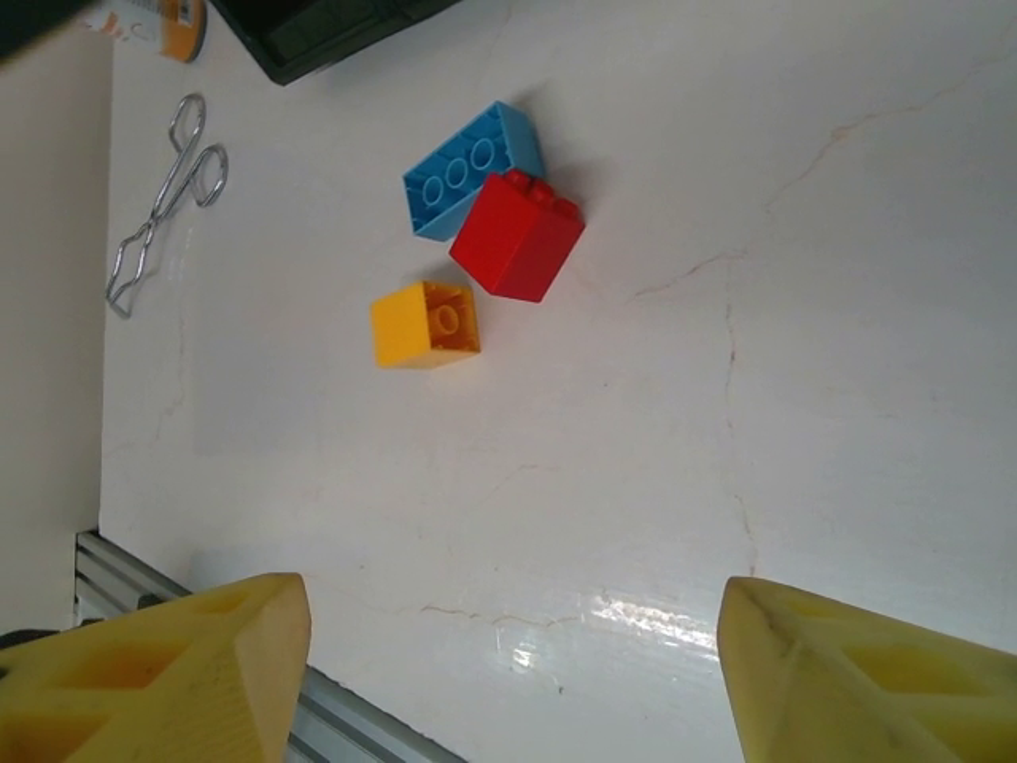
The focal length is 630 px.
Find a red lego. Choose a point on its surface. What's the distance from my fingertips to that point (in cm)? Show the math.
Where the fingertips would meet: at (514, 604), depth ~ 9.4 cm
Red lego: at (520, 231), depth ~ 23.5 cm
Forward = object depth - fingertip depth = 23.5 - 9.4 = 14.1 cm
Right of the fingertips ~ 0.4 cm
Down from the fingertips ~ -9.0 cm
Total distance = sqrt(forward**2 + right**2 + down**2) = sqrt(14.1**2 + 0.4**2 + (-9.0)**2) = 16.7 cm
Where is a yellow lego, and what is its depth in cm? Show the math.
Location: (425, 325)
Opposite edges: (374, 331), (475, 319)
Apparent size = sqrt((475 - 374)**2 + (331 - 319)**2) = 102 px
Physical size ~ 4.7 cm
Distance = focal length * physical size / apparent size = 630 * 4.7 / 102 = 29.0 cm
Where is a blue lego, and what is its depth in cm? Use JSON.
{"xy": [499, 143], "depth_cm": 25.9}
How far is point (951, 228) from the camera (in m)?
0.17
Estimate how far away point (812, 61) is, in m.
0.20
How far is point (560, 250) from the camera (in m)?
0.25
